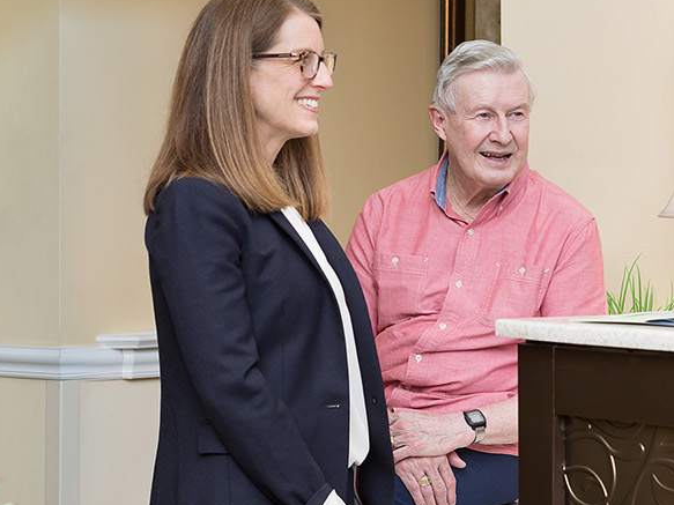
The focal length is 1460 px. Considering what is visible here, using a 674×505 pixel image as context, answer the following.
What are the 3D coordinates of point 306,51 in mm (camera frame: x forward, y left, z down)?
(2247, 46, -308)

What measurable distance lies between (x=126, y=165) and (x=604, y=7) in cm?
158

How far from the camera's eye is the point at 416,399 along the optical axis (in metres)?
2.65

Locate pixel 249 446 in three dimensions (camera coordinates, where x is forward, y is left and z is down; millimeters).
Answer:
(2077, 125, 276)

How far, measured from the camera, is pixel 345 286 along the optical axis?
2255 millimetres

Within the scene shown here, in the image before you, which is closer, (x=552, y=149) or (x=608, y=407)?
(x=608, y=407)

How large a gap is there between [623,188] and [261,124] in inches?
65.6

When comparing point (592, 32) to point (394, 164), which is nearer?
point (592, 32)

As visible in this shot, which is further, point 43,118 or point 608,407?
point 43,118

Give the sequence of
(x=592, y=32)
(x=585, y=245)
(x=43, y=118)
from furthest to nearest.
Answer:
1. (x=43, y=118)
2. (x=592, y=32)
3. (x=585, y=245)

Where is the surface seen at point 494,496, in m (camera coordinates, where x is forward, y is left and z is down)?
(2.67, -0.29, 0.45)

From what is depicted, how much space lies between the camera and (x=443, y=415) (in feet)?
8.45

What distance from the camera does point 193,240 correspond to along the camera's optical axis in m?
2.09

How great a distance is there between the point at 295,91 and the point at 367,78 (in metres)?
2.77

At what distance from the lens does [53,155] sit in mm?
4365

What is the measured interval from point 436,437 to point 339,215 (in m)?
2.49

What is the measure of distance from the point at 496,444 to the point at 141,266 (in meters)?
2.16

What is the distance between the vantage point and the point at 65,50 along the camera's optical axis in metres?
4.37

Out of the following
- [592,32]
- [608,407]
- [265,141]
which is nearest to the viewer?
[608,407]

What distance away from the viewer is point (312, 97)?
2.26 meters

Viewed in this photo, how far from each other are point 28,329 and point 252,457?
2.48 meters

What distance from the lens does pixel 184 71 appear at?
2.23 metres

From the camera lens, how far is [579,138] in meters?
3.76
